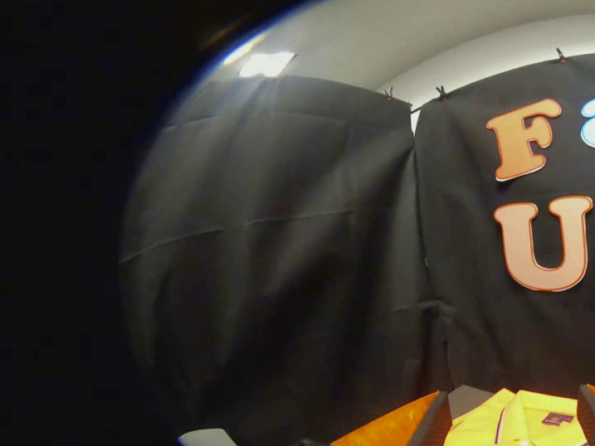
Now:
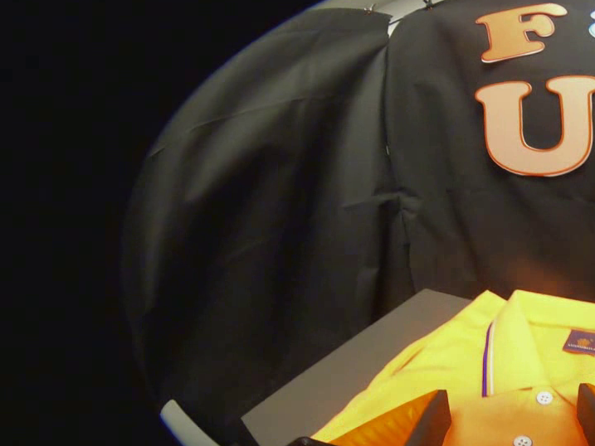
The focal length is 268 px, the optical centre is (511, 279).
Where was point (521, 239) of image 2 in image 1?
[537, 340]
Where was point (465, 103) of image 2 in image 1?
[486, 218]
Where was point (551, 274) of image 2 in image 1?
[562, 367]
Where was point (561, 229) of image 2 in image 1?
[568, 331]
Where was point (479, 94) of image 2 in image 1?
[496, 214]
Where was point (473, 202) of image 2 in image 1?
[497, 309]
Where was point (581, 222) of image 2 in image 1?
[583, 326]
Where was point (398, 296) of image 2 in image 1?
[438, 383]
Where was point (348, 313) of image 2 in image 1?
[395, 393]
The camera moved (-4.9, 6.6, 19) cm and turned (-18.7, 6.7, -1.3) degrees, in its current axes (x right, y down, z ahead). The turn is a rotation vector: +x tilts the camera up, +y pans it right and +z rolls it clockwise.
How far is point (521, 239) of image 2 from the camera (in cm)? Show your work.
In image 1: (537, 340)
Lens distortion: too large to triangulate
Estimated depth ≈ 73.4 cm
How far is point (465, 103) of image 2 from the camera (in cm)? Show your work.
In image 1: (486, 218)
Lens distortion: too large to triangulate
Estimated depth ≈ 58.0 cm
